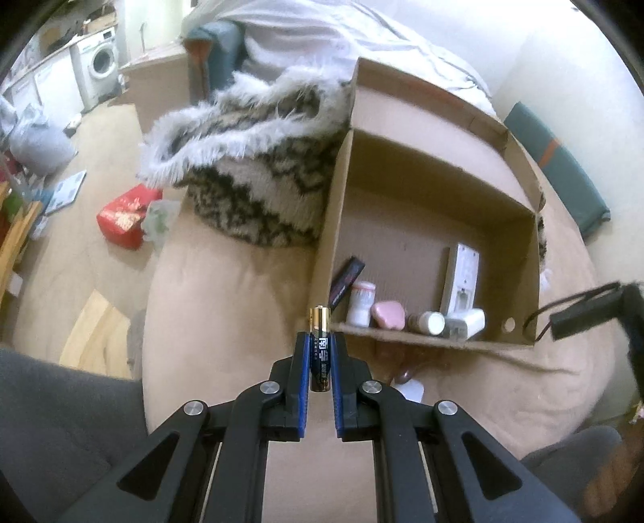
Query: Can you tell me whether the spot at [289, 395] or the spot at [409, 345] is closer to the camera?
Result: spot at [289, 395]
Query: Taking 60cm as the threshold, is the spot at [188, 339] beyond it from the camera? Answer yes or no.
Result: no
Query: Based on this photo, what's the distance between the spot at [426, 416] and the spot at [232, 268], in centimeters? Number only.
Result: 25.7
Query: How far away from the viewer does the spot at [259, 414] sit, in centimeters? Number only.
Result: 6.5
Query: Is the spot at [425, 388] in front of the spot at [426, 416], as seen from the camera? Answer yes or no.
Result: no
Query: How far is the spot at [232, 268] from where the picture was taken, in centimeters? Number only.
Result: 27.8
